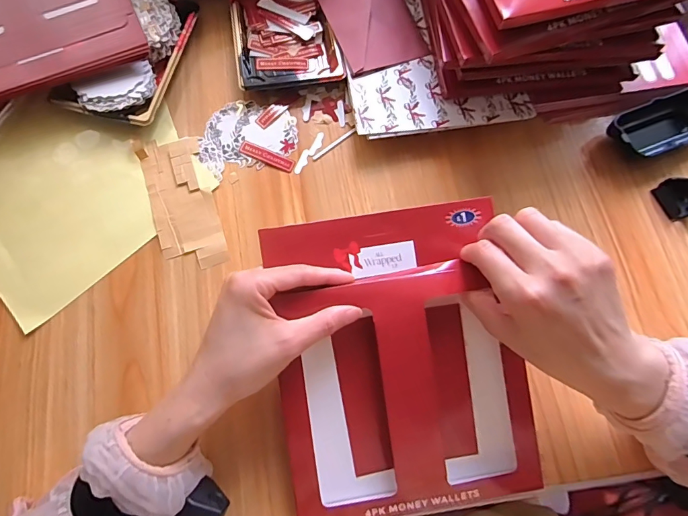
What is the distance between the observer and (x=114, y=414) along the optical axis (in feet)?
1.125

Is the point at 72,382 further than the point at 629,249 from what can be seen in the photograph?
No

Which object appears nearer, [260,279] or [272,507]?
[260,279]

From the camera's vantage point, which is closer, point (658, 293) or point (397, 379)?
point (397, 379)

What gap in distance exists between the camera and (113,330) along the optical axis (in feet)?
1.180

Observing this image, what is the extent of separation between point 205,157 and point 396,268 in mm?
226

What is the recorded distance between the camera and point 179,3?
0.433 meters

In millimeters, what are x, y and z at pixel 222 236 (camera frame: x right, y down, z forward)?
(-120, -22, 394)

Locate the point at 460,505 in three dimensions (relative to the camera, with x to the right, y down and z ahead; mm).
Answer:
(88, 192, 348)

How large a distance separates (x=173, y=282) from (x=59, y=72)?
240mm

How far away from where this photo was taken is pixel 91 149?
402mm

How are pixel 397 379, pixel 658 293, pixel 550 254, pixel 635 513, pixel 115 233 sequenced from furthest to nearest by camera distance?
pixel 635 513 → pixel 658 293 → pixel 115 233 → pixel 397 379 → pixel 550 254

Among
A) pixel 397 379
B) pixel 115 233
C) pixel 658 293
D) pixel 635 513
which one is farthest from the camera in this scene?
pixel 635 513

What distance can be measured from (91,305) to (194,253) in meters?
0.104

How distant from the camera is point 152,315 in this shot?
1.208 feet

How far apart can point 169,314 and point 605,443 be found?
0.394 meters

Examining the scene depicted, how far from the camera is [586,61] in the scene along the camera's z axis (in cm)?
41.8

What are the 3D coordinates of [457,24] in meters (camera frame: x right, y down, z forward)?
(0.100, -0.212, 0.376)

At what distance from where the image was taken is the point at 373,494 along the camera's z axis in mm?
336

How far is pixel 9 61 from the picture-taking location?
36.7cm

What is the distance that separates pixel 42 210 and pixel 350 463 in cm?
37.1

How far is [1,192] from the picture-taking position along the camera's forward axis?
378 mm

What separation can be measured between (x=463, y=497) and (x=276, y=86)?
0.422 m
